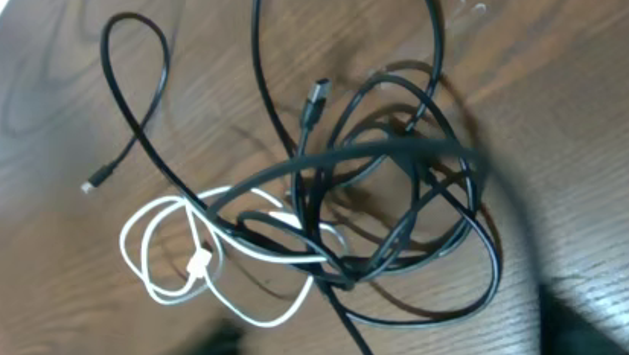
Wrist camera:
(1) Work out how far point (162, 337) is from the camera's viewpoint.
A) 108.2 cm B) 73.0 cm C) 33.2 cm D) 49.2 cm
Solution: D) 49.2 cm
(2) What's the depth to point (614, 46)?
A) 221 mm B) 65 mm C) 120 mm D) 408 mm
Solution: A) 221 mm
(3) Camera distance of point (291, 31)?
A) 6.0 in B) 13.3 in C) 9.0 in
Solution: B) 13.3 in
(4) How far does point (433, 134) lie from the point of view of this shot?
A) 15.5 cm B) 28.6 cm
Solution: B) 28.6 cm
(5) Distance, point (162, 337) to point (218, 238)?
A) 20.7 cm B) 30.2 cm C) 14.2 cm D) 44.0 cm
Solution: C) 14.2 cm
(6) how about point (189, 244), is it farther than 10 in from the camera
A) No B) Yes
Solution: B) Yes
